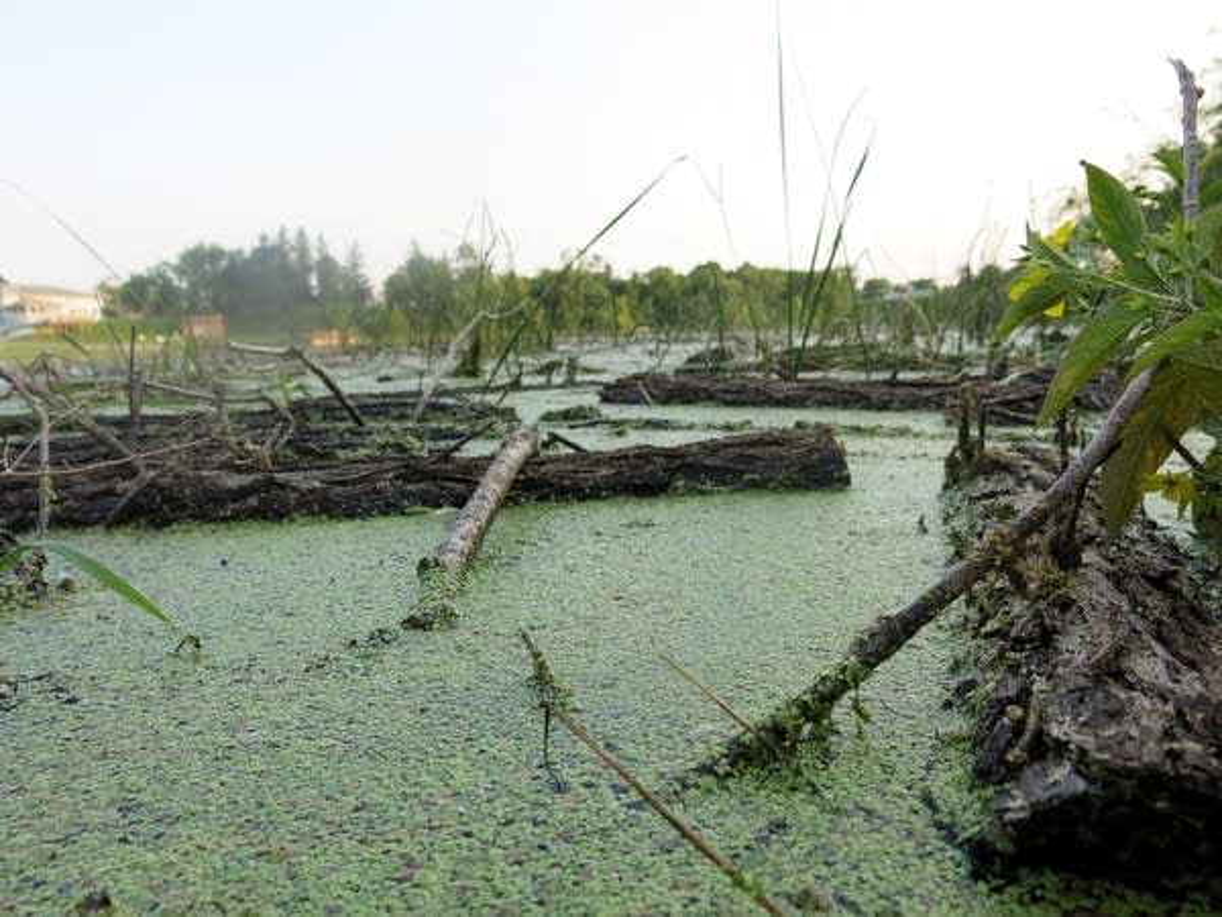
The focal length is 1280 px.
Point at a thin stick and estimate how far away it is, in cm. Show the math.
Pixel: (929, 600)
Opposite edges: (713, 771), (1153, 375)
Apparent span = √((1153 - 713)² + (771 - 375)²) = 592 px
True span ≈ 42.0 cm
Depth = focal length × true span / apparent span = 1280 × 42.0 / 592 = 90.8 cm
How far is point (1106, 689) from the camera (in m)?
0.849
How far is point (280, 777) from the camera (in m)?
0.903
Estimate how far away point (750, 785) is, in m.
0.881
